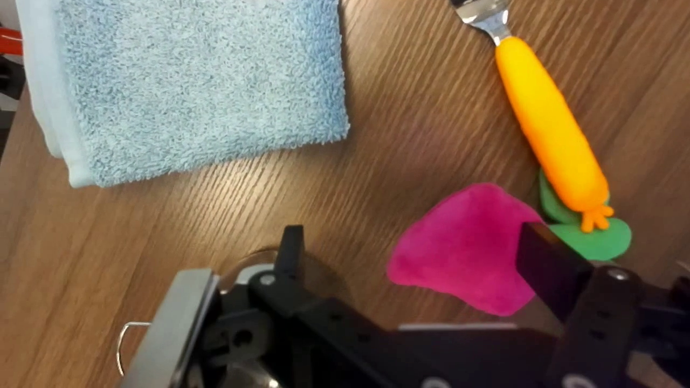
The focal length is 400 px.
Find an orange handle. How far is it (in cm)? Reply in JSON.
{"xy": [550, 123], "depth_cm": 17.6}
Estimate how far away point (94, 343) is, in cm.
25.8
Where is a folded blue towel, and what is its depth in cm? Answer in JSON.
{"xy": [205, 81], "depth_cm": 19.8}
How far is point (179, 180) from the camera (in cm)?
23.1
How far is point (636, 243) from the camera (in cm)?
20.2
